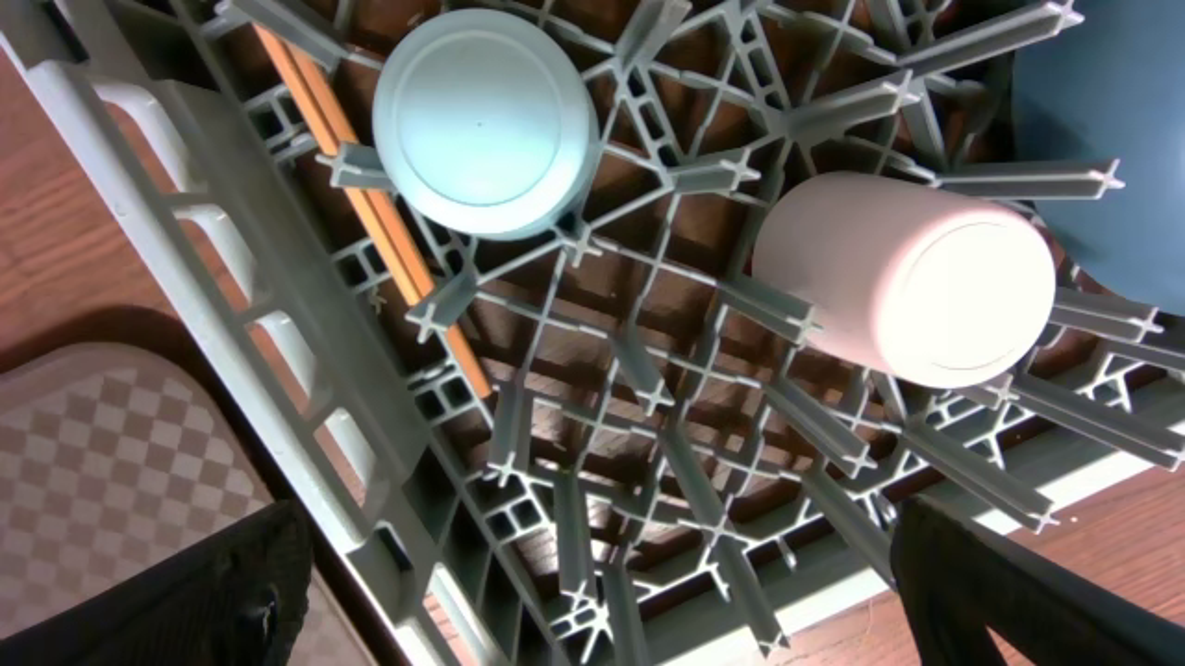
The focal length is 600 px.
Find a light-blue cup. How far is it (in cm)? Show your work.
Pixel: (486, 126)
Opposite edges: (407, 203), (560, 50)
Apparent span = sqrt((560 - 407)^2 + (203 - 50)^2) = 216 px
Real span: about 5.6 cm
Depth = focal length * real span / apparent span = 600 * 5.6 / 216 = 15.6 cm
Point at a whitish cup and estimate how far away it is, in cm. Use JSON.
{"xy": [908, 278], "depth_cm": 17.2}
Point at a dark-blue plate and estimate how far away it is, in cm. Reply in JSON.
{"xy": [1111, 111], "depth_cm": 19.2}
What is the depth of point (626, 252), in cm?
25.6
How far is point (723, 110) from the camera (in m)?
0.255
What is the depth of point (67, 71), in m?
0.158
